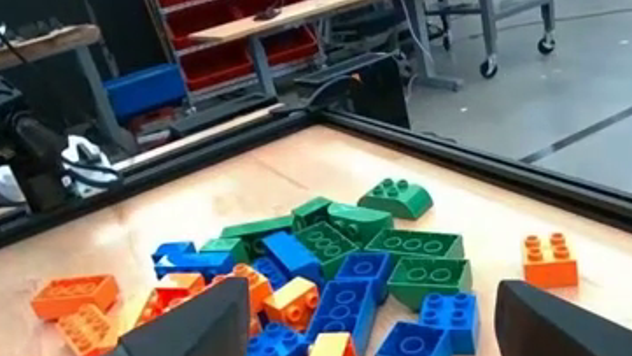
| viewer distance to the surface at (6, 314) | 51.1 centimetres |
| depth reading for the surface at (543, 69) | 384.0 centimetres |
| camera range to the surface at (536, 323) | 8.9 centimetres |
| the surface at (522, 51) ↔ the surface at (146, 263) distance | 433.3 centimetres |
| the surface at (522, 51) depth estimate | 436.4 centimetres |
